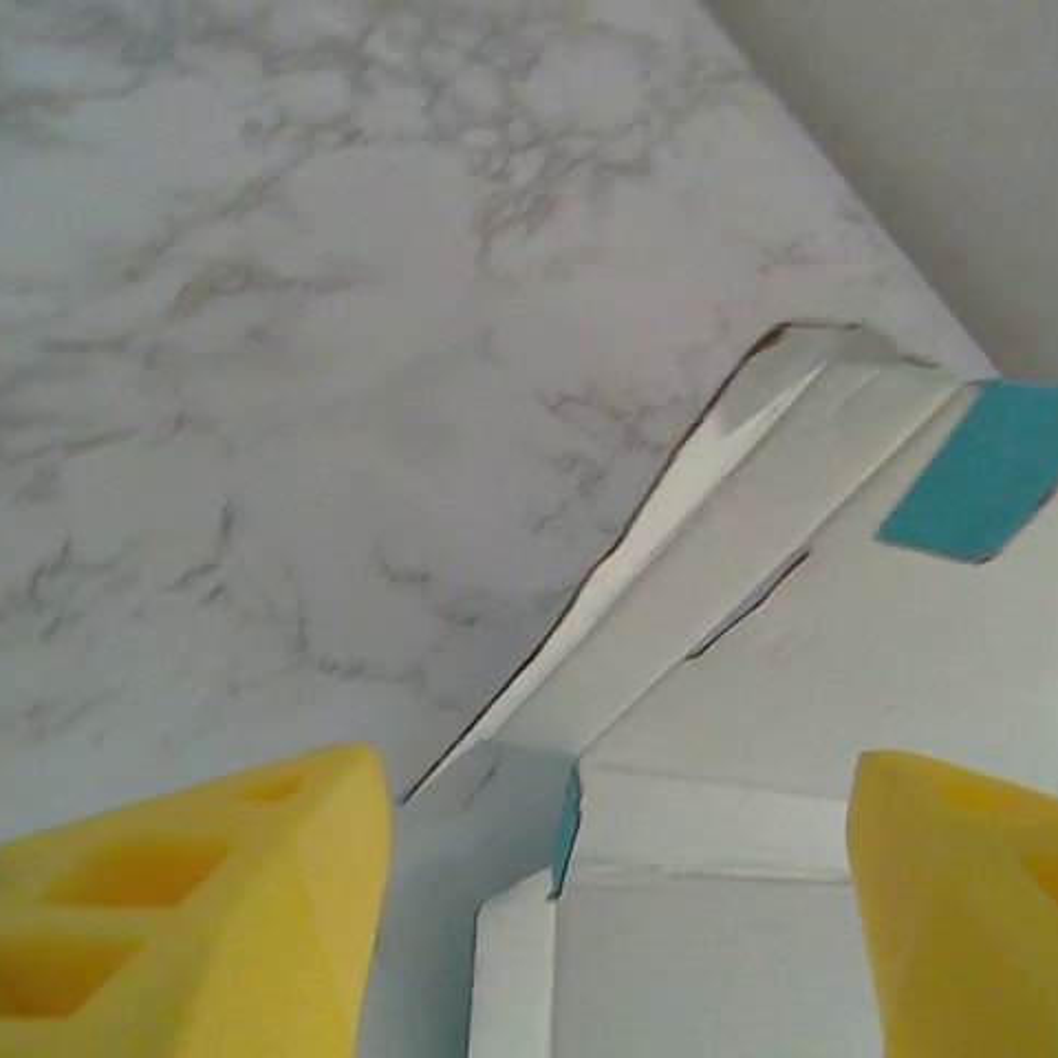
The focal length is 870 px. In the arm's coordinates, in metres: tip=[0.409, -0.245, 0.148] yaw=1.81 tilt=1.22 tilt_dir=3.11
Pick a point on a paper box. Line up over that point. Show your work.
Paper box: at (931, 589)
Going straight down, the gripper lands at: (254, 950)
Offset right in the picture ≈ 0.098 m
Offset up in the picture ≈ 0.070 m
Picture right, in the arm's axes = (cos(yaw), sin(yaw)) = (cos(1.81), sin(1.81)) = (-0.237, 0.972)
Picture up, in the arm's axes = (-sin(yaw), cos(yaw)) = (-0.972, -0.237)
Move = offset right × picture right + offset up × picture up = 0.098 × (-0.237, 0.972) + 0.070 × (-0.972, -0.237) = (-0.091, 0.079) m
Goal = tip + move = (0.409, -0.245) + (-0.091, 0.079) = (0.318, -0.166) m
Distance to move = √((-0.091)² + 0.079²) = 0.121 m
Lined up before the move (within 0.02 m)? 0.121 ≥ 0.02, so no
